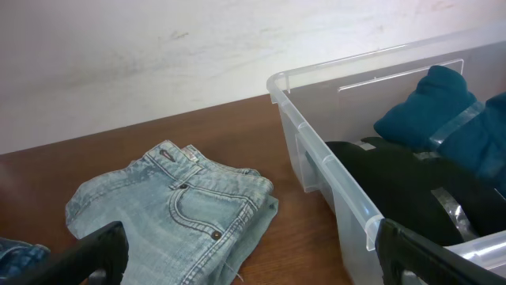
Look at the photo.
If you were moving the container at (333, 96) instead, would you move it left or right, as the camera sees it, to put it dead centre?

left

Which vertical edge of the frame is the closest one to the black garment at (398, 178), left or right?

right

